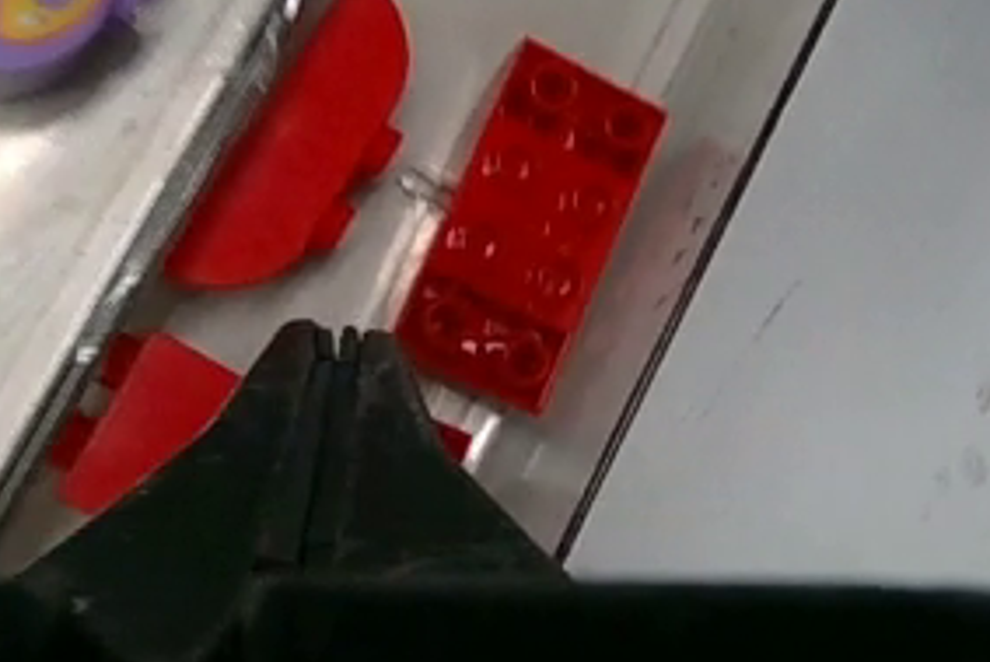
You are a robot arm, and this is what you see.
Q: The red brick: how long (inches)? Number only.
A: 2.5
Q: open gripper how much for the red brick (inches)? Number only.
A: 1.3
Q: I'd like the distance from the camera to the red tray. Answer in inches. Number only.
A: 9.2
